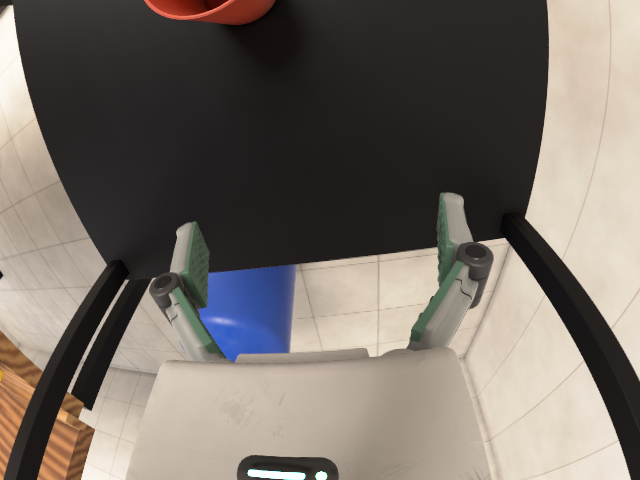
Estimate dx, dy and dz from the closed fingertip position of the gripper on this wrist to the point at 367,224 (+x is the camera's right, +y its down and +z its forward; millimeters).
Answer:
(50, -6, 124)

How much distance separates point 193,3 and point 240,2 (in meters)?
0.070

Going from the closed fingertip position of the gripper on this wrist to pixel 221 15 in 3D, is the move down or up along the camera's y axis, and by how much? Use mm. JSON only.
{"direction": "up", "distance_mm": 111}

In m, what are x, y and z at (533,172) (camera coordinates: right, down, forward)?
(0.233, -0.074, 0.241)

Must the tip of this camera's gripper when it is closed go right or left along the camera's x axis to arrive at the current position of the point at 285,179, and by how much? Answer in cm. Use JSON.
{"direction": "left", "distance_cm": 3.0}

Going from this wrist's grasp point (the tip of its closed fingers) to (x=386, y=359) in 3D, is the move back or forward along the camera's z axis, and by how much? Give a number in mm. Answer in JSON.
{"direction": "back", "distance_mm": 100}

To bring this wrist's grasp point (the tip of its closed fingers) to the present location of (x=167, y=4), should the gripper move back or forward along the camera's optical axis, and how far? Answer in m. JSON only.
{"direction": "back", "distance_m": 0.053}

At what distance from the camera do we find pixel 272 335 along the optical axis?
63.6 cm

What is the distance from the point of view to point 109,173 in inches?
9.40

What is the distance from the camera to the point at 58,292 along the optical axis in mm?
1243

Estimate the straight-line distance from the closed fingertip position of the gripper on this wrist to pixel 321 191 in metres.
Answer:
0.108

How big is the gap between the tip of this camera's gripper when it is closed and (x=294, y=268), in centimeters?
77.3

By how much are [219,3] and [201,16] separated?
86 mm

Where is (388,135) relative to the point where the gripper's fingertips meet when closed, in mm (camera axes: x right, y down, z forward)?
(61, -81, 69)

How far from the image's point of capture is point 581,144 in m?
0.529

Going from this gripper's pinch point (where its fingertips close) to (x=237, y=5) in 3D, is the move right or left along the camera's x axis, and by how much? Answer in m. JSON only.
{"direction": "left", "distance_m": 0.041}

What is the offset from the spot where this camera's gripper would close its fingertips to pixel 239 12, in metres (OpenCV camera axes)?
(-0.045, -0.122, -0.036)

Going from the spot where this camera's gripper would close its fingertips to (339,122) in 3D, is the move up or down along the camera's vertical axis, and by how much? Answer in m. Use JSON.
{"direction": "up", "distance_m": 0.089}

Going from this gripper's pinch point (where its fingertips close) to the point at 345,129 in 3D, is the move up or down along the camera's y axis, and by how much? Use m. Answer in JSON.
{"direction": "up", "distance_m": 0.084}

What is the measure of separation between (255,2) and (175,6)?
0.049 m
